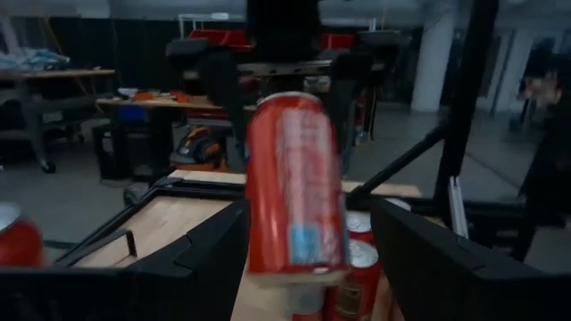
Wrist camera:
(1) Looking through the back of a transparency of this image, is the orange aluminium can at column 298, row 244 on the left or right of the red can at column 20, row 236?
A: right
B: left
Solution: B
(2) If a card slides sideways across the lens and the orange aluminium can at column 298, row 244 is still visible after the red can at column 20, row 236 is hidden, which side did the card come from, left or right?
A: right
B: left
Solution: B
